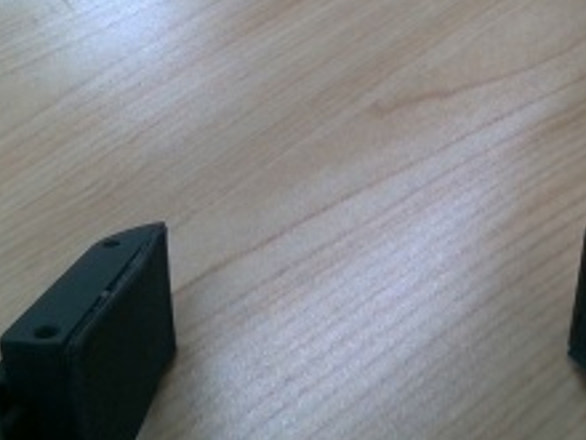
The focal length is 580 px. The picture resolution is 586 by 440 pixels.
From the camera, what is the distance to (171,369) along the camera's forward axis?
10.3 centimetres

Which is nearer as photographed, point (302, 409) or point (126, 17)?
point (302, 409)

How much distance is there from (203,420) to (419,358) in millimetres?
39

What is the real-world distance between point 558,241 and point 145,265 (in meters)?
0.079

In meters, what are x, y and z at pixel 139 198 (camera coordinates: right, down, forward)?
(-0.031, -0.004, 0.121)

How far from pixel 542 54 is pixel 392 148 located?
0.154 feet

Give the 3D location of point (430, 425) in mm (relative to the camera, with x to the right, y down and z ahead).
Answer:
(23, 35, 96)

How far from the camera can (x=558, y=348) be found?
101mm

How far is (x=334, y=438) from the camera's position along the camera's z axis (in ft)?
0.313

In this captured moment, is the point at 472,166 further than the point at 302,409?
Yes

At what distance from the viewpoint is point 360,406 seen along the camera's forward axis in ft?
0.320

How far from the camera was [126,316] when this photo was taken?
76 millimetres

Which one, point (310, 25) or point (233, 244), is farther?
point (310, 25)

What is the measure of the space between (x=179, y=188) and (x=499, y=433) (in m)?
0.077

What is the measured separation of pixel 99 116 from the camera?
0.133m

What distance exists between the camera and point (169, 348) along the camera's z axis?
0.102 metres

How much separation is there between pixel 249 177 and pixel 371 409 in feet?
0.174

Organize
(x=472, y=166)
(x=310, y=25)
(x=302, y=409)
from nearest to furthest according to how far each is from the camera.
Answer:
(x=302, y=409) < (x=472, y=166) < (x=310, y=25)

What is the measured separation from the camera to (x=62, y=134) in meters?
0.130

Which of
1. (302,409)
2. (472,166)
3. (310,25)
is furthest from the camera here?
(310,25)

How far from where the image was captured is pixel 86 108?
134mm

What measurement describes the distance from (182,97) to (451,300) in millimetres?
75

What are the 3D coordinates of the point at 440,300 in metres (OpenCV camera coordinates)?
(0.028, 0.015, 0.107)
